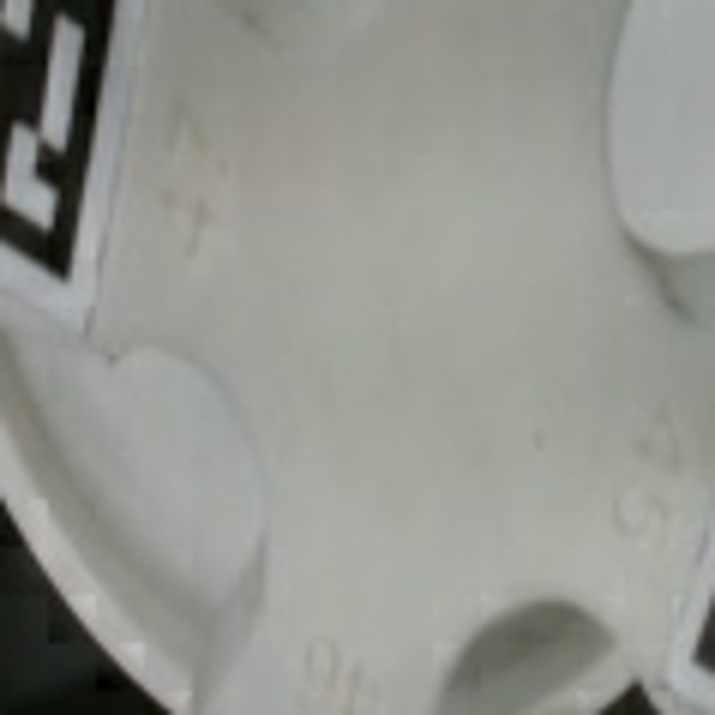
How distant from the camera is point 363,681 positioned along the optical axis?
0.342 feet

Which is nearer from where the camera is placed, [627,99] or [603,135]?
[603,135]

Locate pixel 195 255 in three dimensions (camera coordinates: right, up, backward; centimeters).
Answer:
(-1.6, 0.6, -9.4)

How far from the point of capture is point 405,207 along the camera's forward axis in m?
0.093

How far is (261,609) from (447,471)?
22 millimetres

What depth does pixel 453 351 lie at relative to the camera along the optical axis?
3.80 inches

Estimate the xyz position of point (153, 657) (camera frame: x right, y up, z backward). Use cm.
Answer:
(-4.7, -3.9, -21.9)

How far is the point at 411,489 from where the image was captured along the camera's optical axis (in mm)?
100

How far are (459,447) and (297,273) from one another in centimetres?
2.0

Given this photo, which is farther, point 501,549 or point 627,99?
point 627,99

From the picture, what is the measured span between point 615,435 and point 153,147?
1.96 inches

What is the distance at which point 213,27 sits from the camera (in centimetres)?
9.0

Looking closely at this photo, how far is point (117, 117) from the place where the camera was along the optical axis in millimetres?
91

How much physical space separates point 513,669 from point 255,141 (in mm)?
144

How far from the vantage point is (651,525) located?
10.1 cm

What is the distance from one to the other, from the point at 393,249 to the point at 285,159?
1.2 cm

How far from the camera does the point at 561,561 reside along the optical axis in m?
0.102

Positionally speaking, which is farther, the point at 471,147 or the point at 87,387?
the point at 87,387

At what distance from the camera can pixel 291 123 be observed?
91mm

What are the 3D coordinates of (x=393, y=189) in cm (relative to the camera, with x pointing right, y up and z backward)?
(0.4, 0.9, -9.3)
